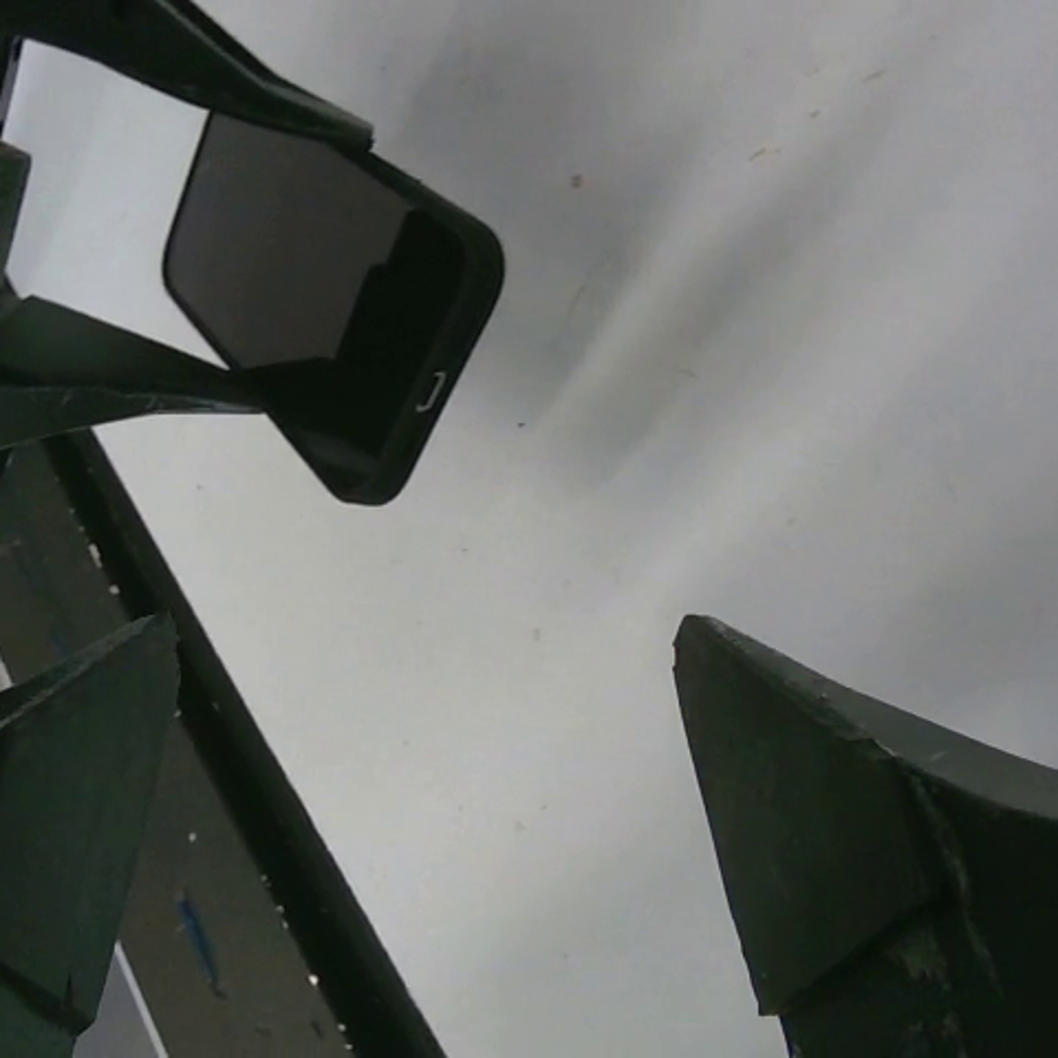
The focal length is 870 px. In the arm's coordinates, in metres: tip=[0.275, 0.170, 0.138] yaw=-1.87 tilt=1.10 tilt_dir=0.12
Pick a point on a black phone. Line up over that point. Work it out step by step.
Black phone: at (342, 285)
Going straight down, the gripper lands at: (708, 613)
Offset right in the image ≈ -0.064 m
Offset up in the image ≈ 0.088 m
Image right, in the arm's axes = (cos(yaw), sin(yaw)) = (cos(-1.87), sin(-1.87)) = (-0.295, -0.956)
Image up, in the arm's axes = (-sin(yaw), cos(yaw)) = (0.956, -0.295)
Move = offset right · image right + offset up · image up = -0.064 · (-0.295, -0.956) + 0.088 · (0.956, -0.295) = (0.103, 0.035) m
New position = tip + move = (0.275, 0.170) + (0.103, 0.035) = (0.378, 0.205) m
Length of the move = √(0.103² + 0.035²) = 0.109 m
Lined up already (within 0.02 m)? 0.109 ≥ 0.02, so no
